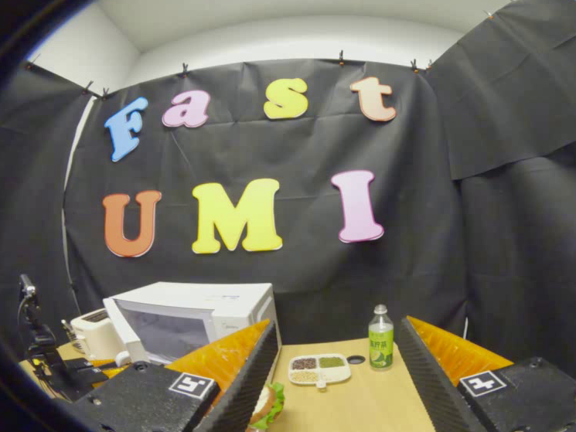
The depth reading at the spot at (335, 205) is 88 centimeters.
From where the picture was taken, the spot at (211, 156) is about 95 centimeters away.
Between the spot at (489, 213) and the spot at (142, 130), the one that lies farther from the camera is the spot at (142, 130).
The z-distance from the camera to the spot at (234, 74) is 100 centimeters.
